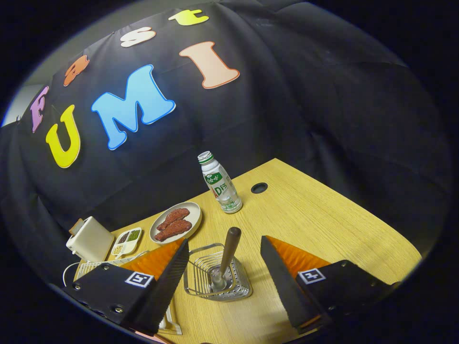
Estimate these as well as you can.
deeper of the square black-and-white marker and the plastic bottle: The plastic bottle
deeper object, the small divided dish vs the wooden table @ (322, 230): The small divided dish
grip width for the plastic bottle: 6.3 centimetres
